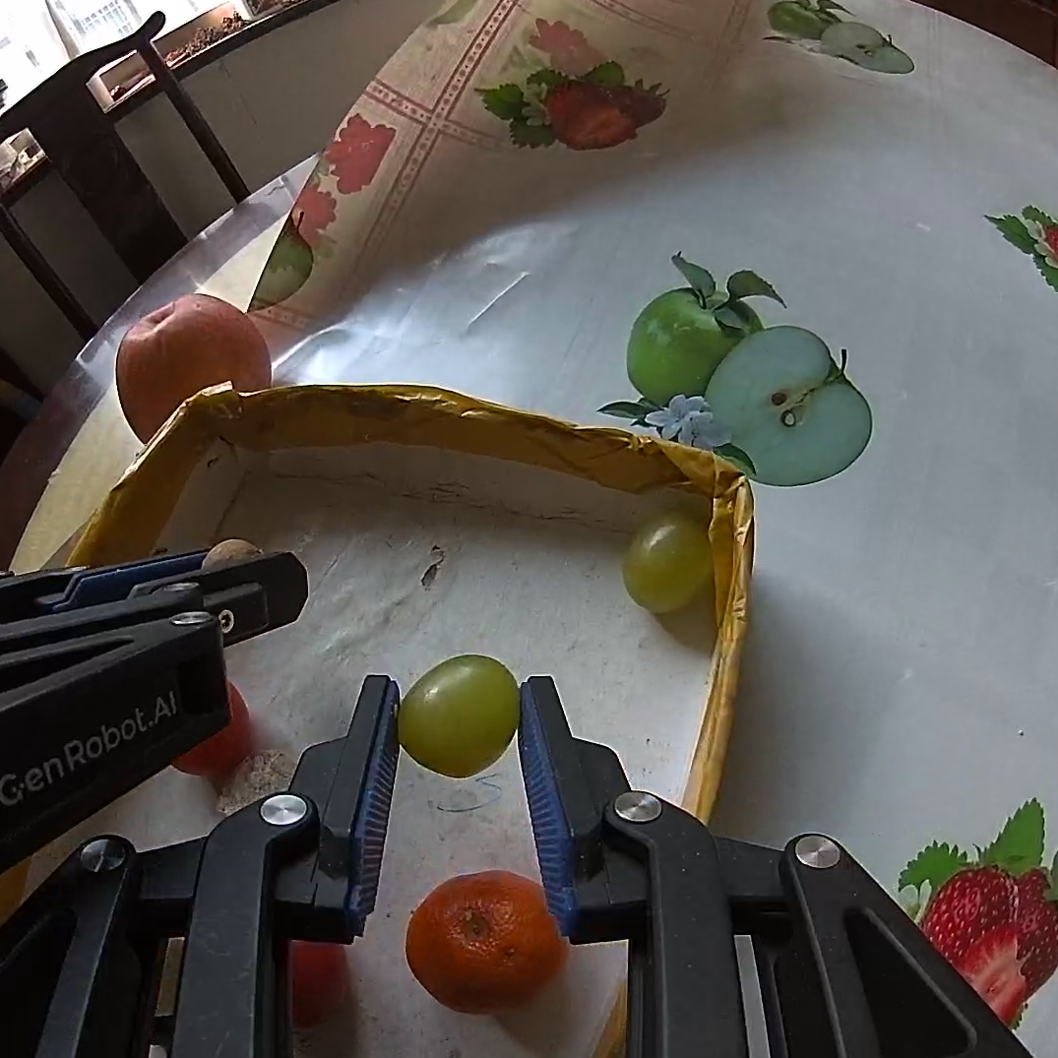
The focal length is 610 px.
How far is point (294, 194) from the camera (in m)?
0.473
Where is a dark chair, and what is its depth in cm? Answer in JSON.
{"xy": [85, 147], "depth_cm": 69.7}
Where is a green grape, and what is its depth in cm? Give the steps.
Pixel: (459, 715)
Opposite edges: (459, 655), (459, 777)
Apparent size = 777 - 655 = 122 px
Actual size: about 2.4 cm
Distance from the camera = focal length * actual size / apparent size = 610 * 2.4 / 122 = 12.0 cm
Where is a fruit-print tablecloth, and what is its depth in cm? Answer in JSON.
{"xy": [931, 550], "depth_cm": 13.8}
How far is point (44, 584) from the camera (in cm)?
13.0
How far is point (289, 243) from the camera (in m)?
0.263
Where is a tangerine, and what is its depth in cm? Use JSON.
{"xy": [485, 941], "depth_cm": 10.4}
